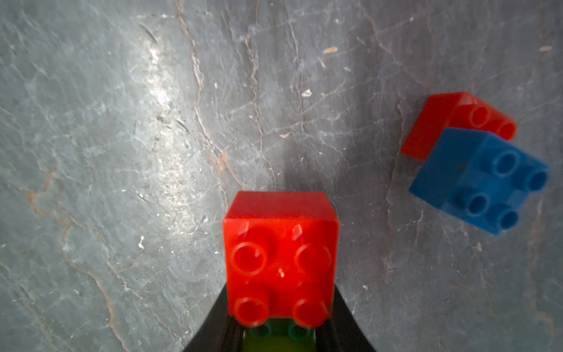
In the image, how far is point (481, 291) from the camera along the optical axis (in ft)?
0.466

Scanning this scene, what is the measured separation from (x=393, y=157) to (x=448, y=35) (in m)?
0.061

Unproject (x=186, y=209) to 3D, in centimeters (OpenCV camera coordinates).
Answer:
(-5.1, 2.0, 11.2)

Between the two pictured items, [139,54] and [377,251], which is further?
[377,251]

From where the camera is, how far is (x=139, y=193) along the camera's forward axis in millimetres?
108

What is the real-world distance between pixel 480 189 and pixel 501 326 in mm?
159

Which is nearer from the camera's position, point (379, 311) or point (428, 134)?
point (428, 134)

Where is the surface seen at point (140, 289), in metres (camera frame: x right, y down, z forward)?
(-0.086, 0.069, 0.123)

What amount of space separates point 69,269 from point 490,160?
0.701 feet

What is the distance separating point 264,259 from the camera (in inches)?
2.13

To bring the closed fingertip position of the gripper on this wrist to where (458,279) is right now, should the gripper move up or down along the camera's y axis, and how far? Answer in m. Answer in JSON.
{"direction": "down", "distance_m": 0.020}

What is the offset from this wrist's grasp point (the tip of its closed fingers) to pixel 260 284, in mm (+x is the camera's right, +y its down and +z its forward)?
(-6, -19, -36)

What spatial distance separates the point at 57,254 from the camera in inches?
4.48

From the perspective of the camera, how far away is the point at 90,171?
0.340ft

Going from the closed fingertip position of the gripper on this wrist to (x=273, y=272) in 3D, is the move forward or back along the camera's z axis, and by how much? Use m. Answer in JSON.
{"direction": "back", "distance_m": 0.036}

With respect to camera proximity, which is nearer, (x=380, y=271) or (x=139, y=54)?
(x=139, y=54)

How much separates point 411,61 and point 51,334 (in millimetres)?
263

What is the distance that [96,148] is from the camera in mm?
101

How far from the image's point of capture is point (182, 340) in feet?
0.445

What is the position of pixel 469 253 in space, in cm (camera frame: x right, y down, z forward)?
(13.0, 5.2, 13.3)

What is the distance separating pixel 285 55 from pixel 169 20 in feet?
0.178

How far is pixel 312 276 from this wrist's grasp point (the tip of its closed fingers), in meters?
0.044

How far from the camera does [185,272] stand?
0.122 metres

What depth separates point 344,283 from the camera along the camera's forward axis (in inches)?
5.21

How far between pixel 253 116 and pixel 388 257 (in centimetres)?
11.9
